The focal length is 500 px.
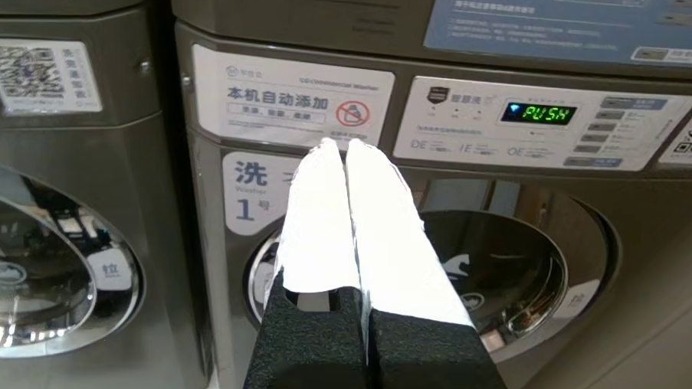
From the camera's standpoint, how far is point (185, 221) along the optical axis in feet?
2.321

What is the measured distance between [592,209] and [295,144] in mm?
378

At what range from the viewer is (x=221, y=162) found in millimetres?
549

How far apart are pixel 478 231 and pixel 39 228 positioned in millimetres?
585

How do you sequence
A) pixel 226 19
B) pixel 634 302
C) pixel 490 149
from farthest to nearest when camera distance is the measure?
pixel 634 302 → pixel 490 149 → pixel 226 19

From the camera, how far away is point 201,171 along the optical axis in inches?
22.78

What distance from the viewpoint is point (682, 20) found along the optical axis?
1.425 ft

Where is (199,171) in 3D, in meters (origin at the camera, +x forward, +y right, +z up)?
(0.578, -0.173, 0.028)

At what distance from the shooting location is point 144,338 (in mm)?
887

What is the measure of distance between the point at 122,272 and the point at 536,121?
1.950ft

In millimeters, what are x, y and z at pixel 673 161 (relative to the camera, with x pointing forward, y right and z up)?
(578, 358, 37)

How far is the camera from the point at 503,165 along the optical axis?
547 millimetres

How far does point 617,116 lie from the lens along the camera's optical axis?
1.683 feet

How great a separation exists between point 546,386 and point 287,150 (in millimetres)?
899

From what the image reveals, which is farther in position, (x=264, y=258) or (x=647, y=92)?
(x=264, y=258)

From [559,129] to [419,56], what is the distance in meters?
0.175

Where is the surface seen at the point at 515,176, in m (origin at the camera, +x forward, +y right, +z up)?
(0.566, 0.183, 0.021)

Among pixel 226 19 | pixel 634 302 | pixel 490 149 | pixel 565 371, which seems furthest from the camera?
pixel 565 371

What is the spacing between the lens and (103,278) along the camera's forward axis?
2.382 ft

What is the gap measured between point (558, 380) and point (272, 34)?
987 millimetres

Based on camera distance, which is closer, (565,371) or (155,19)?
(155,19)

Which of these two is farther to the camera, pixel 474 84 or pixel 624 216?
pixel 624 216

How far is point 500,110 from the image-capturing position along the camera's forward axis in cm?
49.1
